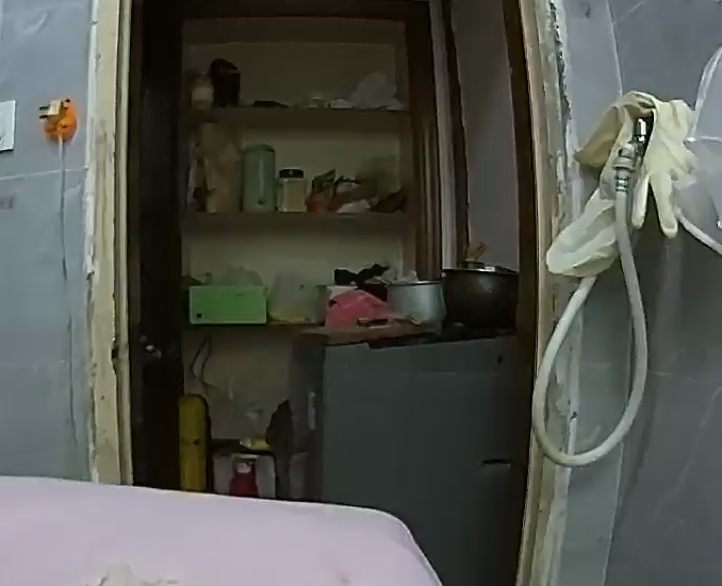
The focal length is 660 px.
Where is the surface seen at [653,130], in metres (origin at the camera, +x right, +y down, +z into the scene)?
(0.393, -0.237, 0.804)

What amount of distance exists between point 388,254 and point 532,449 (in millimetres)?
1362

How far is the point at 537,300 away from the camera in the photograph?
1073 mm

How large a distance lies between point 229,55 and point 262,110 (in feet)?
0.920

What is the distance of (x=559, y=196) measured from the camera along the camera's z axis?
103.2cm

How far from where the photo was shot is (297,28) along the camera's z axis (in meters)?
2.303

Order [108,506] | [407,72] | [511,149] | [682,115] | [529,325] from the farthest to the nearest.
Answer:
[407,72] > [511,149] > [529,325] > [682,115] > [108,506]

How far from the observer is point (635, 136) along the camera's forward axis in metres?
0.867

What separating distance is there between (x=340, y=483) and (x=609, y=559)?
57.8 cm

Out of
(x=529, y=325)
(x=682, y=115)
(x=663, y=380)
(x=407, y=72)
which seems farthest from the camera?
(x=407, y=72)

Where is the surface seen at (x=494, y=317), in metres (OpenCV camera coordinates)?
(0.299, 0.046, 1.452)

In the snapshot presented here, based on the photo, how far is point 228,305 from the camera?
6.857ft

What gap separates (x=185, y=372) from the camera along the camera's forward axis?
2.237 meters

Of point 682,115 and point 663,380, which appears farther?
point 663,380

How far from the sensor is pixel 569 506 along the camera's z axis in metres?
1.001

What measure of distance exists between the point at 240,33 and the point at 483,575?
6.504ft

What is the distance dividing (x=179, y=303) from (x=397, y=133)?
1.025 m

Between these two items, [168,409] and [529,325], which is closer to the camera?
[529,325]

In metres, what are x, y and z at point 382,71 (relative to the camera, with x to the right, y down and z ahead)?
(0.104, -0.833, 2.357)

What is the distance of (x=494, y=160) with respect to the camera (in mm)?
1786

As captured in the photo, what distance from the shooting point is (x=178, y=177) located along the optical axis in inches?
83.32

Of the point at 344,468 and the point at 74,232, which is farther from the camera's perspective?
the point at 344,468

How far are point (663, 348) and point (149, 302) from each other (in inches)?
51.39
